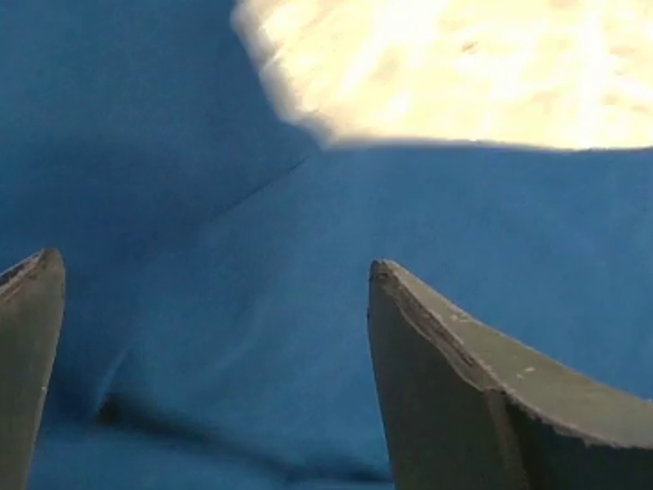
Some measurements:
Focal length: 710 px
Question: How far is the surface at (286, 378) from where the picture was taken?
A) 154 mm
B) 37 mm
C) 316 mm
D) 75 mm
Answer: C

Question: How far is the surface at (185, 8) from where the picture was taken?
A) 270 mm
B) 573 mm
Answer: A

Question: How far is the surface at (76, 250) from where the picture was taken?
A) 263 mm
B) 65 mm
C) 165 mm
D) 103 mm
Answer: A

